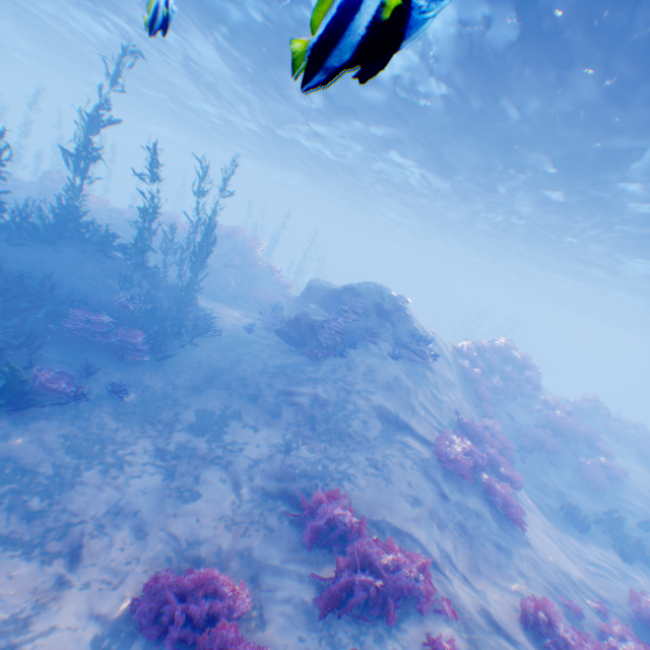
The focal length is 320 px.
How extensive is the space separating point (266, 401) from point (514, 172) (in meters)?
16.9

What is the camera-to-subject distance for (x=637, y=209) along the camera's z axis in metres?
15.6

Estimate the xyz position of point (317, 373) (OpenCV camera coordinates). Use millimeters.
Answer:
(-276, 1745, 11758)

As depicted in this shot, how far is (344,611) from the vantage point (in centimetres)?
538

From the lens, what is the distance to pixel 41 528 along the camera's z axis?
6.05 meters

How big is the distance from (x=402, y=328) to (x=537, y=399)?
9692 millimetres

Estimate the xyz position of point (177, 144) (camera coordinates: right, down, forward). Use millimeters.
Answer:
(-23459, -28618, 51594)

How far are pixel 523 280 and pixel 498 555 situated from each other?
150 ft

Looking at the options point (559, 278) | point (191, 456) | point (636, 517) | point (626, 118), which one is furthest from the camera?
point (559, 278)

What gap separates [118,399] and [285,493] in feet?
17.2

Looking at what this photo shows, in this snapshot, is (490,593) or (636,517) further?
(636,517)

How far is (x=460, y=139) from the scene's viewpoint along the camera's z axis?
52.2 ft

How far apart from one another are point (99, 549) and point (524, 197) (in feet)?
78.5

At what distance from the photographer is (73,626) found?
474cm

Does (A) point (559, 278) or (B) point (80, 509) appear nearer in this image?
(B) point (80, 509)

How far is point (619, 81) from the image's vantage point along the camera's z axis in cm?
936

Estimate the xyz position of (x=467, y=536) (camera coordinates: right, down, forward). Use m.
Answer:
(3.53, 5.23, 8.03)

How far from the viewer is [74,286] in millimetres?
10508

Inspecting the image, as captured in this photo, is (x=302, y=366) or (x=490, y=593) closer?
(x=490, y=593)

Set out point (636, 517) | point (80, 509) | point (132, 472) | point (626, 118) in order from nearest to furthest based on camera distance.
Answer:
point (80, 509) → point (132, 472) → point (626, 118) → point (636, 517)

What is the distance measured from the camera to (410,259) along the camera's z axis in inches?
3034

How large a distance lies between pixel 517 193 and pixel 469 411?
1347cm

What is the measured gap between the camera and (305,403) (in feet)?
34.6
